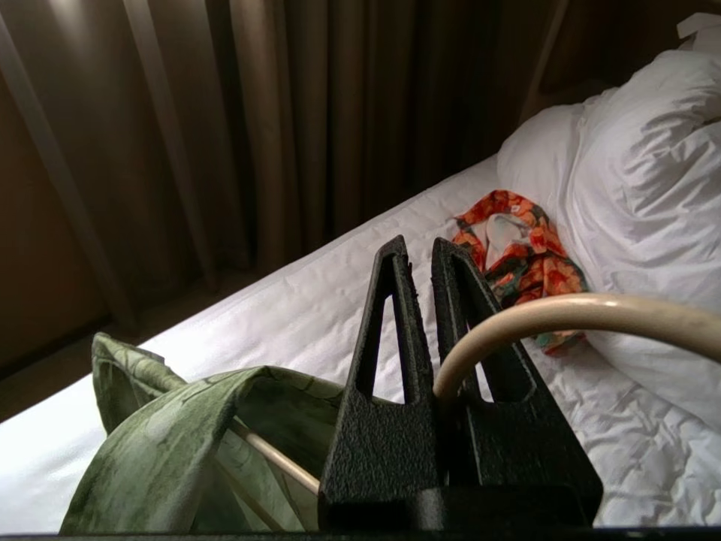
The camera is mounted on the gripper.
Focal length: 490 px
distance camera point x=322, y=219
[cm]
196.1
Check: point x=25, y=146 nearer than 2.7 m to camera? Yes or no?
yes
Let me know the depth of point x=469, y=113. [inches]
88.4
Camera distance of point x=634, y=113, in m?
0.943
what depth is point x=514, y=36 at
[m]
1.957
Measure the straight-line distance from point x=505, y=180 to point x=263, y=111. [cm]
82.1
